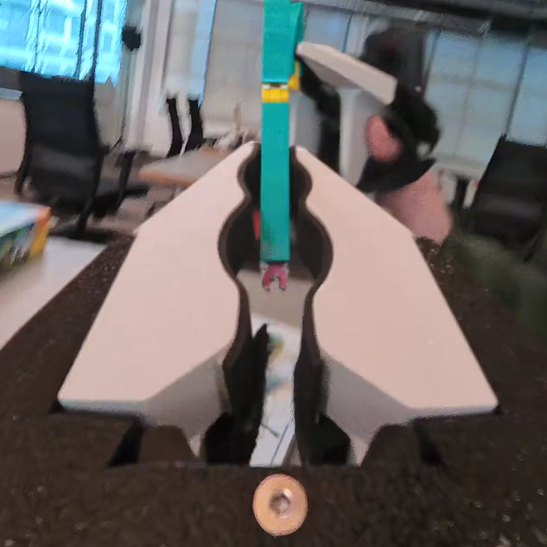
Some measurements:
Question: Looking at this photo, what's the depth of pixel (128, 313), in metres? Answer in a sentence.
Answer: The range from the camera to pixel (128, 313) is 0.080 m.

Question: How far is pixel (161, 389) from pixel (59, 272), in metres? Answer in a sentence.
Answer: The distance of pixel (161, 389) from pixel (59, 272) is about 0.673 m.

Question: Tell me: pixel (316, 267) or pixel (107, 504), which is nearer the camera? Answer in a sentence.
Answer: In the depth comparison of pixel (316, 267) and pixel (107, 504), the closer one is pixel (107, 504).

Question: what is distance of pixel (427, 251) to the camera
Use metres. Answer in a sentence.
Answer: The estimated depth of pixel (427, 251) from the camera is 0.092 m.

